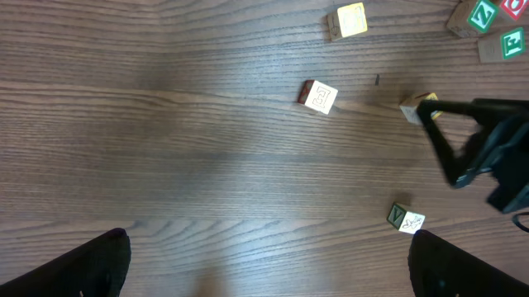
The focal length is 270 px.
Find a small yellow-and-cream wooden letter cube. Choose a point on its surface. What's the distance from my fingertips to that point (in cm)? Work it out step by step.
Where the fingertips would meet: at (262, 243), depth ~ 9.5 cm
Small yellow-and-cream wooden letter cube: at (348, 23), depth ~ 28.5 cm
Ahead = object depth - fingertip depth = 28.5 - 9.5 = 19.0 cm
Right of the fingertips ~ 8.9 cm
Down from the fingertips ~ -16.8 cm
Straight-line distance = sqrt(ahead**2 + right**2 + down**2) = sqrt(19.0**2 + 8.9**2 + (-16.8)**2) = 26.9 cm
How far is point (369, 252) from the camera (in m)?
0.399
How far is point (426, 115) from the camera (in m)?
0.233
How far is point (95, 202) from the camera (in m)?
0.323
